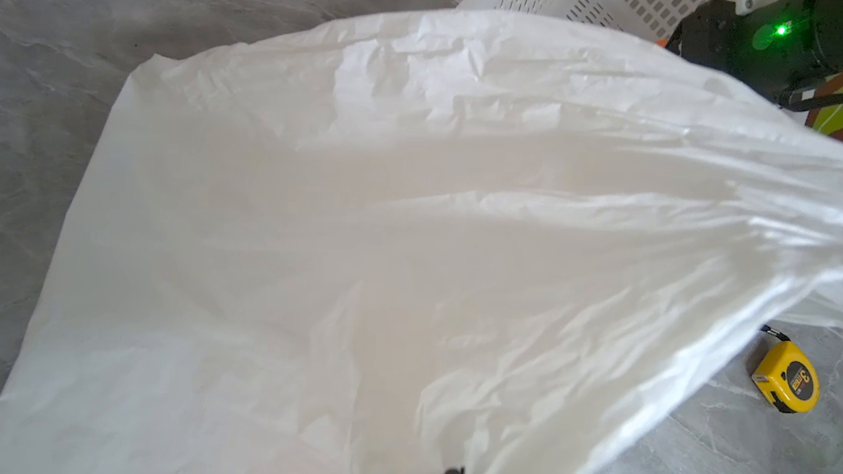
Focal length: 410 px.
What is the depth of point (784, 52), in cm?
27.3
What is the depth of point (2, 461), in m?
0.204
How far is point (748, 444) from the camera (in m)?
0.399
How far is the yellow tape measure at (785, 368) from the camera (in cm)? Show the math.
Physical size ≈ 5.9 cm
Edge pixels: (761, 392), (803, 352)
Size in pixels = √((803 − 761)² + (392 − 352)²) = 58 px
Depth = focal length × physical size / size in pixels = 410 × 5.9 / 58 = 41.7 cm
